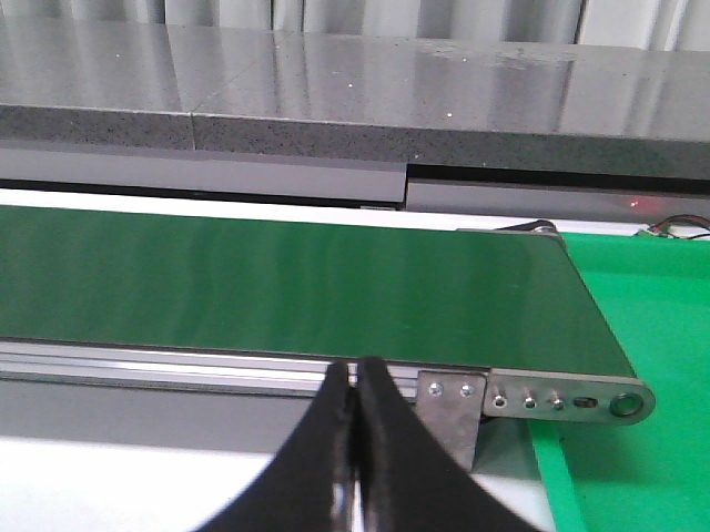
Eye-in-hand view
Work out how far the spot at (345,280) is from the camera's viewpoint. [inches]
13.4in
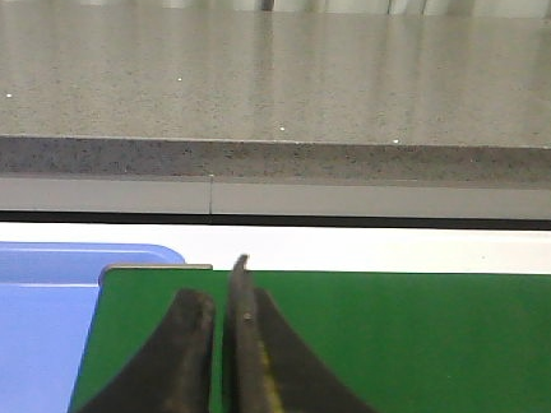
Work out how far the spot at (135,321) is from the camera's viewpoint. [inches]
15.4in
